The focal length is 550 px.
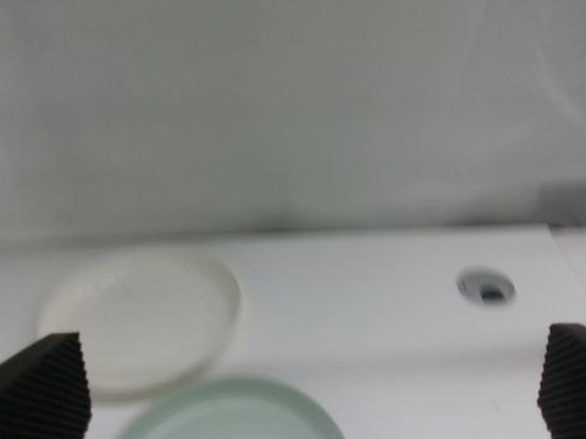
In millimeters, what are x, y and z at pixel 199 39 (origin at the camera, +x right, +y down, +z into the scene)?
(-88, -169, 519)

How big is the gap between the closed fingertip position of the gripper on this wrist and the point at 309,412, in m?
0.343

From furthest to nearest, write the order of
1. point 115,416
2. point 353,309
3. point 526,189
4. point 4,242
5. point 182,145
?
point 526,189, point 4,242, point 182,145, point 353,309, point 115,416

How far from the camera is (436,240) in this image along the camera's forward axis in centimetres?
63.2

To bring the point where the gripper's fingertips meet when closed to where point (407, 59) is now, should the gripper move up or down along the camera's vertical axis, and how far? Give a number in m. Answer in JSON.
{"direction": "up", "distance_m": 0.192}

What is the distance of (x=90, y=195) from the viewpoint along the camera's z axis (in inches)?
23.79

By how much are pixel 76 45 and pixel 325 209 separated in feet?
1.027

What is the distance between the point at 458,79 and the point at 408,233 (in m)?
0.180

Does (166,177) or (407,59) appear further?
(166,177)

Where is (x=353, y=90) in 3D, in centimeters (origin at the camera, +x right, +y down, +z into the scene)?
(6.2, -13.1, 56.4)

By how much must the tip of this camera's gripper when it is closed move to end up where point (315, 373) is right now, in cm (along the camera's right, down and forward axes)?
(1.3, 10.1, 35.7)

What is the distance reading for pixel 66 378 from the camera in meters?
0.108

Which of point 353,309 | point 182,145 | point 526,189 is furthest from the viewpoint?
point 526,189

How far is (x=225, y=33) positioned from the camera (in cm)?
51.8

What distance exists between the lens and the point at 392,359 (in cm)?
48.9

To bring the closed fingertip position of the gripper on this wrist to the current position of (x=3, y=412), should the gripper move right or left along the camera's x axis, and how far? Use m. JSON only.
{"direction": "left", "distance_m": 0.053}

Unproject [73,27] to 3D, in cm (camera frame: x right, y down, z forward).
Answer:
(-19.9, -17.4, 50.3)

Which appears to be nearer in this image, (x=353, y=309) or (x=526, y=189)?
(x=353, y=309)

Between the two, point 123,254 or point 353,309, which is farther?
point 123,254

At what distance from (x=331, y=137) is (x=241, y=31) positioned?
0.146m

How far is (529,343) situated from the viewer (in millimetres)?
504

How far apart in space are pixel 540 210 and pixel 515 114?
14.9cm

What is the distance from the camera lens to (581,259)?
23.82 inches

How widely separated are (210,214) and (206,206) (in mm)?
12

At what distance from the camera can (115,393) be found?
46.0 centimetres

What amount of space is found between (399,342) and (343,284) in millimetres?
92

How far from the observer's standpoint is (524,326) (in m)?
0.522
